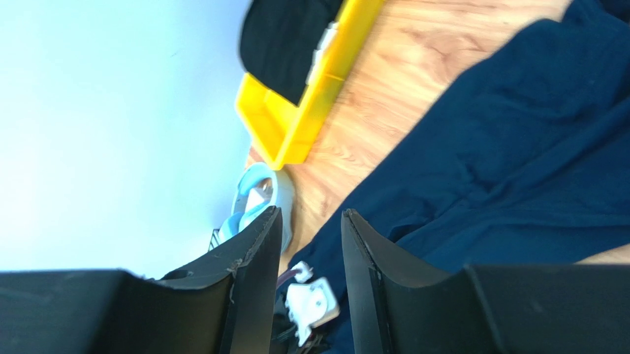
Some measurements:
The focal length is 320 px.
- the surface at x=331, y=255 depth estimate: 51.1 centimetres
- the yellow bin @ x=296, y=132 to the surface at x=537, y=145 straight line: 33.6 centimetres
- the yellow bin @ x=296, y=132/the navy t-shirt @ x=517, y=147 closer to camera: The navy t-shirt
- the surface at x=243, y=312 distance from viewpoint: 6.9 centimetres
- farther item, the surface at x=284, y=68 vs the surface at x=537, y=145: The surface at x=284, y=68
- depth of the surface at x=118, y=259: 82.7 centimetres
